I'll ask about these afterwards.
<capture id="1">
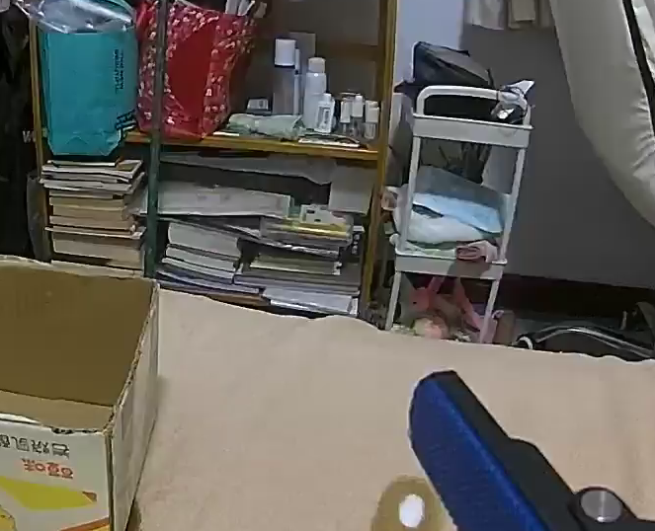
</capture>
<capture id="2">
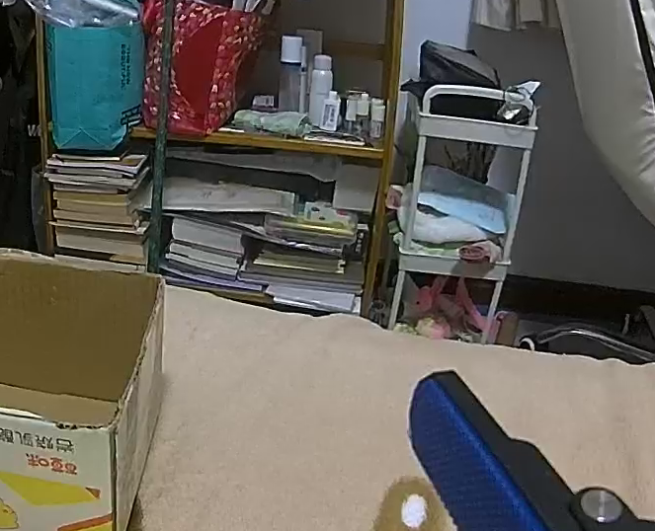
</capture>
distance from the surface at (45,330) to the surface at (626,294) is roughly 59 inches
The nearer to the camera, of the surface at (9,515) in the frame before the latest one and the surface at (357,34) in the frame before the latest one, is the surface at (9,515) in the frame before the latest one.
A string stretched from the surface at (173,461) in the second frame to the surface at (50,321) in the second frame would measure 5 inches.
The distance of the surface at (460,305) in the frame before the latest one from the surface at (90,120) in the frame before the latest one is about 34 inches.
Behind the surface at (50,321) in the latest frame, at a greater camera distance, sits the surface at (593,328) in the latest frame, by 38 inches.
